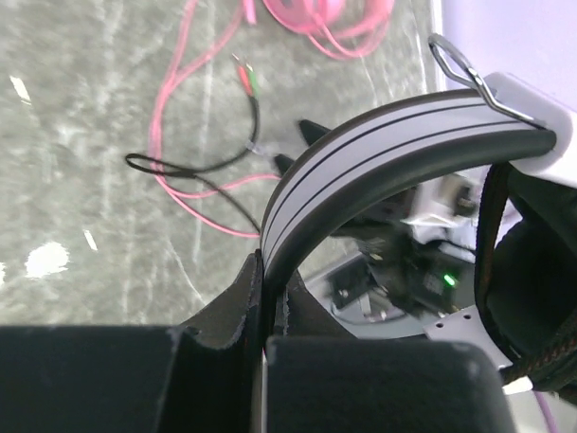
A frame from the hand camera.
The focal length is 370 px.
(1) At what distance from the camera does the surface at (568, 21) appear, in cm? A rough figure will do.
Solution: The camera's distance to the surface at (568, 21) comes out to 53 centimeters.
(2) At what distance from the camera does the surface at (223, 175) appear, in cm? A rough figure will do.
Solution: The camera's distance to the surface at (223, 175) comes out to 47 centimeters.
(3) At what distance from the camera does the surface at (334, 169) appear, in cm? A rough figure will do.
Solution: The camera's distance to the surface at (334, 169) comes out to 10 centimeters.
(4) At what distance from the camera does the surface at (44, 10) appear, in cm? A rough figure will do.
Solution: The camera's distance to the surface at (44, 10) comes out to 34 centimeters.
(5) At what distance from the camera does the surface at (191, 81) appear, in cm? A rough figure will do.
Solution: The camera's distance to the surface at (191, 81) comes out to 43 centimeters.
